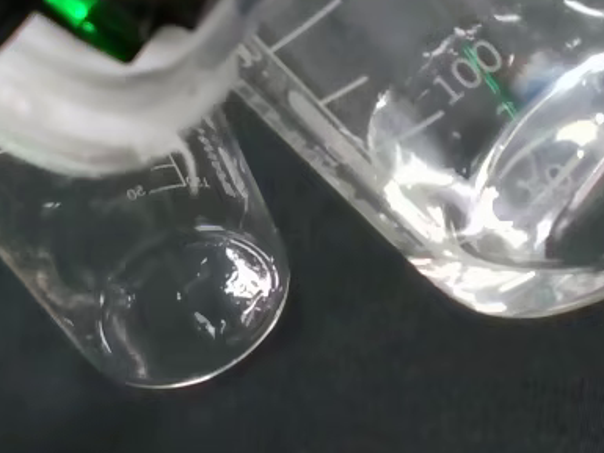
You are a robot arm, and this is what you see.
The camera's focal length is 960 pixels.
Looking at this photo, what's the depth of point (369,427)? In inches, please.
Approximately 9.1 in.

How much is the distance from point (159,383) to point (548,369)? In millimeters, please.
Approximately 101 mm.

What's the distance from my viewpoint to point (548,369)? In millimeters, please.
Approximately 230 mm.

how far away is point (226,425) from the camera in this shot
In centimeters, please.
Approximately 24.3 cm.

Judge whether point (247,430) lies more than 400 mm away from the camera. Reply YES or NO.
NO.

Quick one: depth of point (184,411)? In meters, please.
Approximately 0.249 m.

